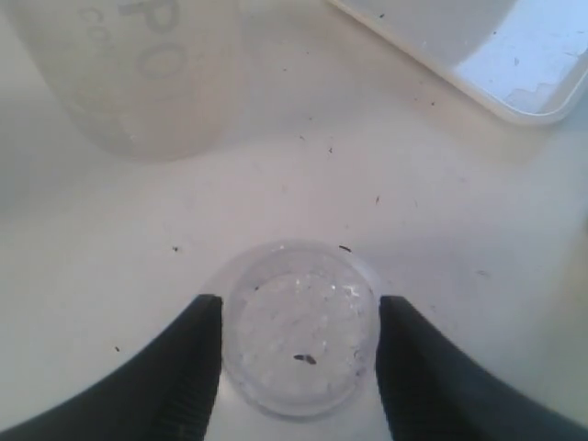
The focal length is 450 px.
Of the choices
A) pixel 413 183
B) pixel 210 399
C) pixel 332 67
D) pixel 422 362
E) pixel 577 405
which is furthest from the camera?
pixel 332 67

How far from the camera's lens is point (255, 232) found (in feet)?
0.73

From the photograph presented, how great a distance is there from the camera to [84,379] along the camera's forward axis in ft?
0.61

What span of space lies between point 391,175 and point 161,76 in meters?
0.13

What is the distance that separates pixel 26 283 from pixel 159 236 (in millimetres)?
59

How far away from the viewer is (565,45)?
11.35 inches

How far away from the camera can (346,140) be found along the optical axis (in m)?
0.25

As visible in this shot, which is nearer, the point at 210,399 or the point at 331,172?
the point at 210,399

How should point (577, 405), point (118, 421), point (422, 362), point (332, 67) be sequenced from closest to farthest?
point (118, 421)
point (422, 362)
point (577, 405)
point (332, 67)

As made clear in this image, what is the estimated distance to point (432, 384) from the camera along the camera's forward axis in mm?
79

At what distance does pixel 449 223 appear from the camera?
0.757 feet

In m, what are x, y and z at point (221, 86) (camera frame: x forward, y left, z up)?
(0.220, 0.035, 0.055)

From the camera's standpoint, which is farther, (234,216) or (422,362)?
(234,216)

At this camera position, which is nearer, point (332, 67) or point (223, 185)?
point (223, 185)

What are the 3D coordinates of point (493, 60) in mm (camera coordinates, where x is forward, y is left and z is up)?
(279, -122, 86)

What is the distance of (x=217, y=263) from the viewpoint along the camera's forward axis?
0.699ft

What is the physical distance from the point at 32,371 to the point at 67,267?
4.5 centimetres

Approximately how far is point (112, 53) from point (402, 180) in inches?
5.96

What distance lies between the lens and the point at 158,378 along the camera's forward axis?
7.7 centimetres

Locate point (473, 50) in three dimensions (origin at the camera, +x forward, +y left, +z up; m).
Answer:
(0.281, -0.111, 0.093)

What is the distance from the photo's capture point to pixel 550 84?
272 mm

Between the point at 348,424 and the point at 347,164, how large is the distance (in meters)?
0.12

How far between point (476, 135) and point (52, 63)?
21.3cm
